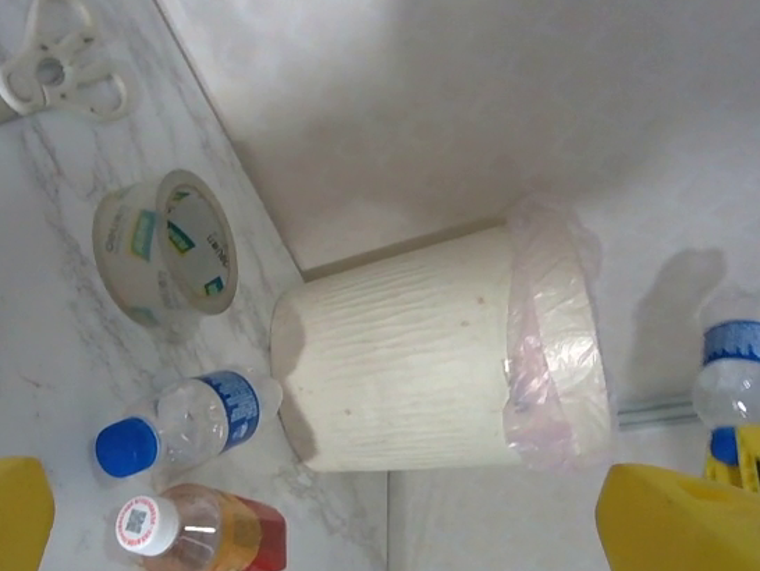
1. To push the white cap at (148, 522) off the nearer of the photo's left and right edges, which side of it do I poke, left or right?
Right
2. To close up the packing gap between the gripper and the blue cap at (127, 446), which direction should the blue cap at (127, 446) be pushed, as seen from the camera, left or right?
Right
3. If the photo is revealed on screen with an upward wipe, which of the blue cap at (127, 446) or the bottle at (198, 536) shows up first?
The bottle
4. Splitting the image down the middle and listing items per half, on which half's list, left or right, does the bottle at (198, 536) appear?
Left
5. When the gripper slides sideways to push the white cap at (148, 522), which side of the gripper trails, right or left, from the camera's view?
Right
